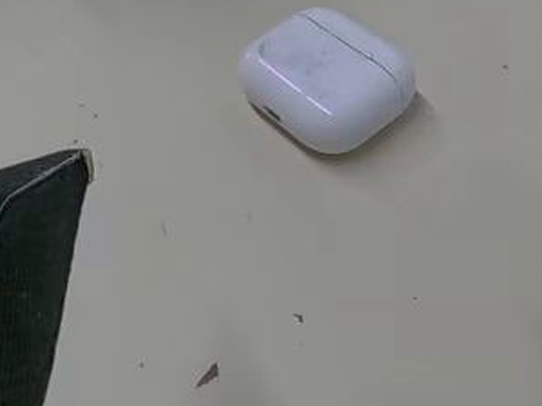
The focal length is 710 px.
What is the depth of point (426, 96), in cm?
22.9
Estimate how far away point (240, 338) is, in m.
0.178
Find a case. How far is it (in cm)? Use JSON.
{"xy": [329, 78], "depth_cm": 20.8}
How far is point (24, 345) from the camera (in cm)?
7.6
